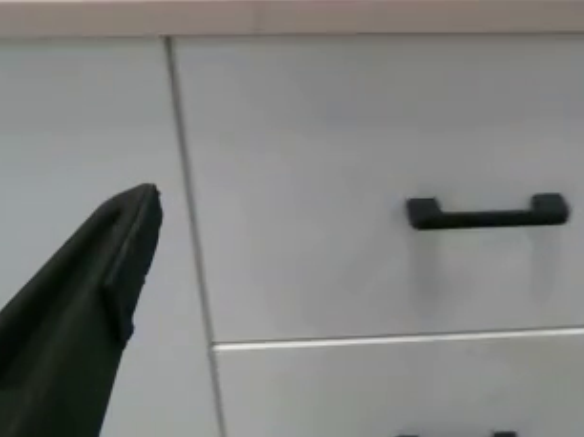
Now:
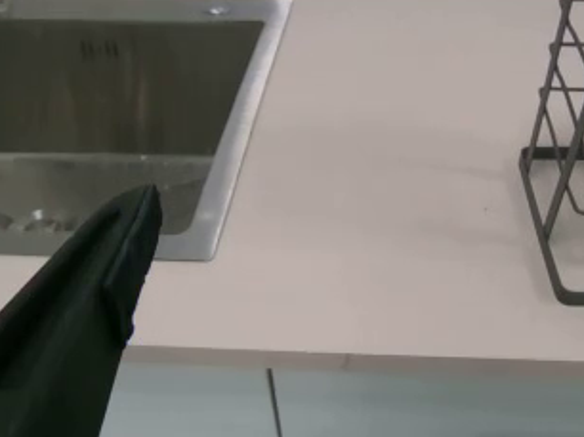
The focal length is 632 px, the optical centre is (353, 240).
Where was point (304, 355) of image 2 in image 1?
[211, 19]
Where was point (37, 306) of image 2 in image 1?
on the gripper
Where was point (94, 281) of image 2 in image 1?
on the gripper
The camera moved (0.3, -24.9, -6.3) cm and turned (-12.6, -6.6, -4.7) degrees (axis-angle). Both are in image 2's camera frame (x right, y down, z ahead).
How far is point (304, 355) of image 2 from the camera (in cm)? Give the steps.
Match in image 1: (211, 19)
Lens distortion: small
With the camera's turn undone = (211, 19) rotated by (12.6, 6.6, 4.7) degrees = (301, -156)
Parallax in y = -156 - 355 = -511 px
Pixels from centre = -156 - 240 = -396 px
Depth = (focal length * move down - pixels from centre * move ahead) / parallax = (632 * (-24.9) - (-396) * (-6.3)) / (-511) = (-15736.8 - 2494.8) / (-511) = -18231.6 / (-511) = 35.7 cm
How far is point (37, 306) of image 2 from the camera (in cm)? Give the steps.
Match in image 1: it moves with the camera, so can't triangulate
Estimated depth ~ 9.4 cm
